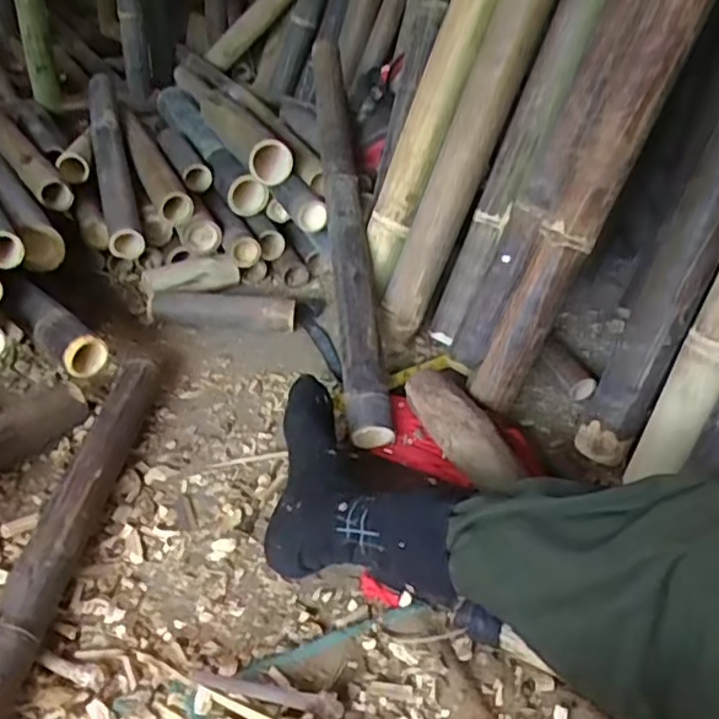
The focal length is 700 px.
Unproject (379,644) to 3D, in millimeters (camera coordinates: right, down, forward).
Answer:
(19, 269, 662)

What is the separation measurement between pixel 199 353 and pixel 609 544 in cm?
68.1

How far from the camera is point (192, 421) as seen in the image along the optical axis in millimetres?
920

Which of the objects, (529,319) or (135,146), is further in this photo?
(135,146)

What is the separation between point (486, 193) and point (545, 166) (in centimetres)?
18.4

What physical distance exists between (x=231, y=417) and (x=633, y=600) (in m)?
0.566

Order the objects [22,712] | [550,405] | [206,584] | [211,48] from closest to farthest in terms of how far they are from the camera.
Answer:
[22,712] < [206,584] < [550,405] < [211,48]

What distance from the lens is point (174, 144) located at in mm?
1295

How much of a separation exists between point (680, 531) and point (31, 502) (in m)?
0.670

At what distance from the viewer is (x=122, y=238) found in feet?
3.537

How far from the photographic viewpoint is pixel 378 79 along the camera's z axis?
1187 mm

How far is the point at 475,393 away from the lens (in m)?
0.882

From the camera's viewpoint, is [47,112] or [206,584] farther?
[47,112]

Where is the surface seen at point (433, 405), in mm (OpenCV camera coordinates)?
(89, 55, 845)

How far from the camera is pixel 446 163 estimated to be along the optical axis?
97.8 cm

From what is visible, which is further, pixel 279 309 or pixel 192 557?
pixel 279 309

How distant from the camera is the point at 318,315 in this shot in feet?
3.688

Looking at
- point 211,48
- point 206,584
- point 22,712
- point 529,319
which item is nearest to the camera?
point 22,712

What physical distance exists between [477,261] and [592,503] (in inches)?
18.96

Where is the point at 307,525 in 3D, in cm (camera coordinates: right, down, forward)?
(-5.2, 16.5, 69.7)

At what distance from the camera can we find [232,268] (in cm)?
116.0

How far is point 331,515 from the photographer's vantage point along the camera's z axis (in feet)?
2.274

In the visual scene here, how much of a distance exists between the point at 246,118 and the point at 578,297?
65.9 cm
